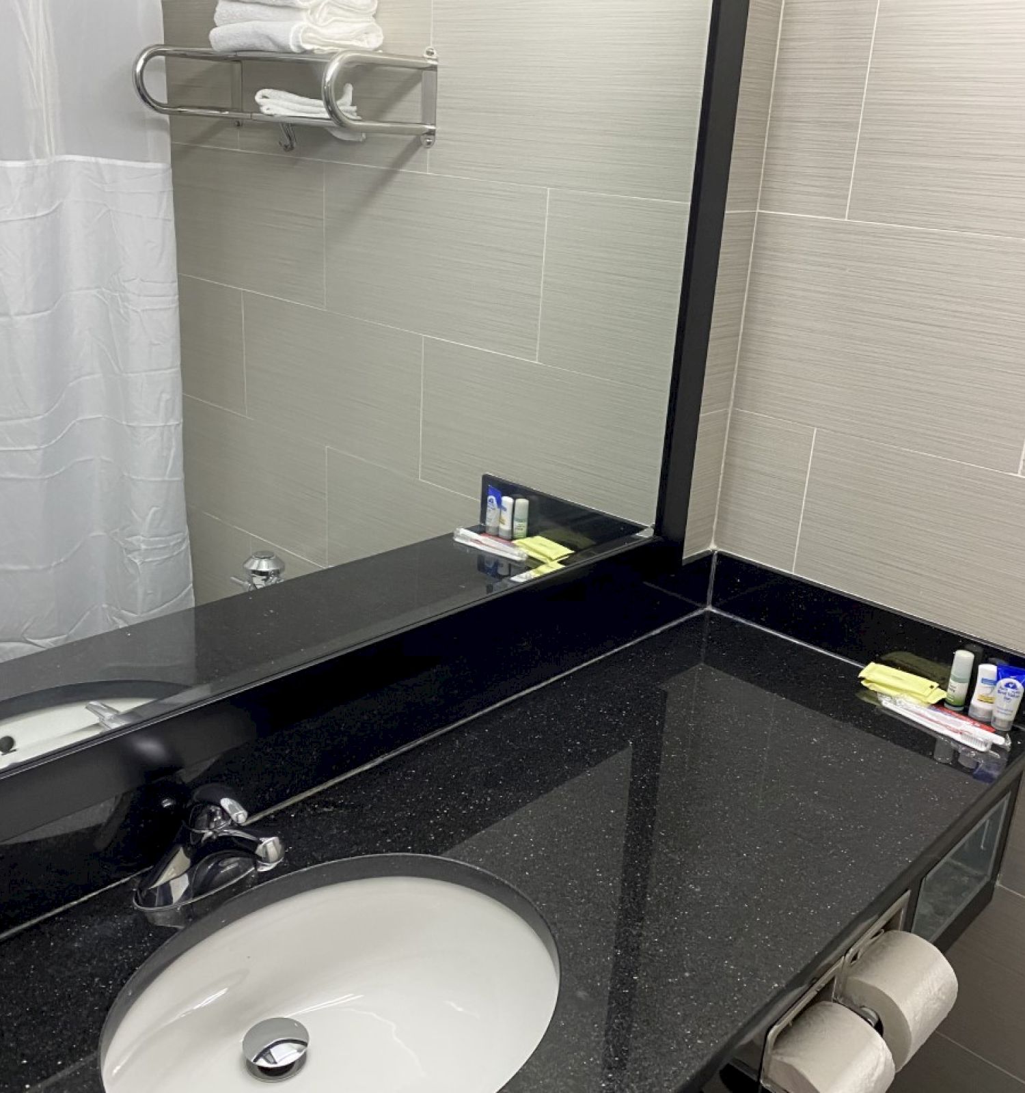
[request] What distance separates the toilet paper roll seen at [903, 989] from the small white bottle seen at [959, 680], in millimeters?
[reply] 392 mm
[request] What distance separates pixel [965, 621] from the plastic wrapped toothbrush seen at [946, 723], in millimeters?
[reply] 114 mm
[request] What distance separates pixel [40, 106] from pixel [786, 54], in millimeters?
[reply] 856 mm
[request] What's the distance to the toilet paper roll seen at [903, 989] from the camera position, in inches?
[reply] 64.7 in
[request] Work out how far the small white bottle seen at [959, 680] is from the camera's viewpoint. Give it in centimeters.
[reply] 189.8 cm
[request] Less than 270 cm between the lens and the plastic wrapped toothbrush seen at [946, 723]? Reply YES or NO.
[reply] YES
